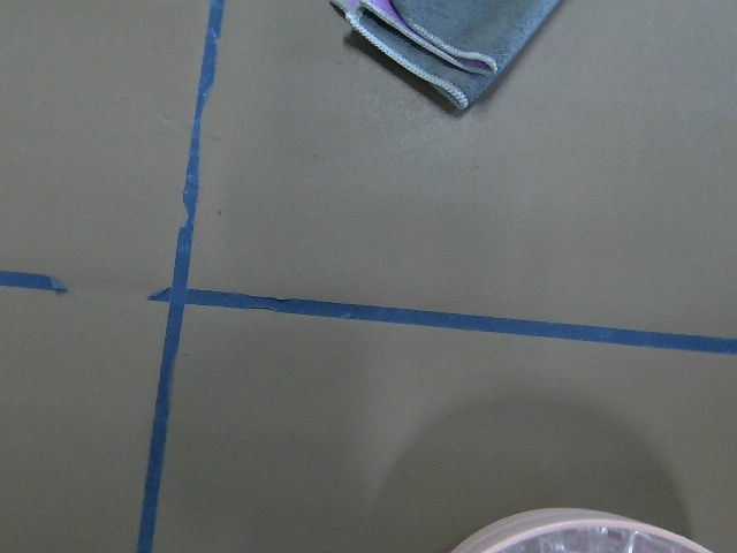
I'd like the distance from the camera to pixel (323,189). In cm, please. Roughly 35.6 cm
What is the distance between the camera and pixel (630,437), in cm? Roughly 34.1 cm
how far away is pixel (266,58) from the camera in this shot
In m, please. Roughly 0.364 m
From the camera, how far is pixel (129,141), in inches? Roughly 14.2 in
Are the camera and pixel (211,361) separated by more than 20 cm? Yep
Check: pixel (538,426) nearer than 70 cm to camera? Yep
